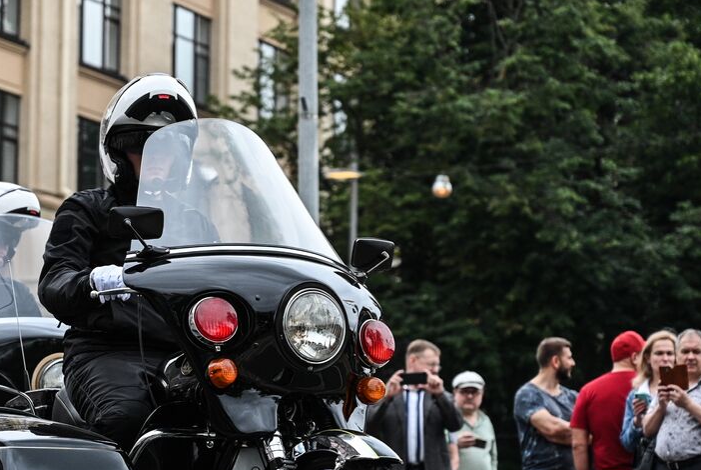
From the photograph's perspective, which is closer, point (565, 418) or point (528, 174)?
point (565, 418)

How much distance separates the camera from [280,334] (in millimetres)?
7234

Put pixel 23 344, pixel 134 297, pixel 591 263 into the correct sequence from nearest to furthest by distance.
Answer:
pixel 134 297 < pixel 23 344 < pixel 591 263

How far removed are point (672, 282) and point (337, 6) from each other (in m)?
12.9

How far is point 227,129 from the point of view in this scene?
7.86 meters

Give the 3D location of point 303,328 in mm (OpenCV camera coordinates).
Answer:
(-151, 297, 7277)

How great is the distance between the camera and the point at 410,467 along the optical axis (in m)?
15.5

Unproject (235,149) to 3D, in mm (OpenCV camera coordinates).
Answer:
(-396, -294, 7849)

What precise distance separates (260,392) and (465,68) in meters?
31.2

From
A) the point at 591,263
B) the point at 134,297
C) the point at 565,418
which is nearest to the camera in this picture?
the point at 134,297

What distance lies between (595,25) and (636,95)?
5.16 feet

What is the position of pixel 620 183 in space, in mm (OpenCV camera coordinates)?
(4472, -851, 38173)

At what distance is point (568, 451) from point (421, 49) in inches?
926

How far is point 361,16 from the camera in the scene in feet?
129

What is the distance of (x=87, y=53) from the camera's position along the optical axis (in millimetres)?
40068

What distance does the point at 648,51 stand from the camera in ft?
134

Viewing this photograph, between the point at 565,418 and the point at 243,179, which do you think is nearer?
the point at 243,179

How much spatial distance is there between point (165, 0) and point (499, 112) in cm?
784

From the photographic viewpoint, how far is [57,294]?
7753 mm

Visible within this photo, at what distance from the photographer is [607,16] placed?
40.4 m

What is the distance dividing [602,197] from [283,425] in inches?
1178

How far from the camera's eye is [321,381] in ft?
24.0

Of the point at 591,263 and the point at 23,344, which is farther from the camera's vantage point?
the point at 591,263
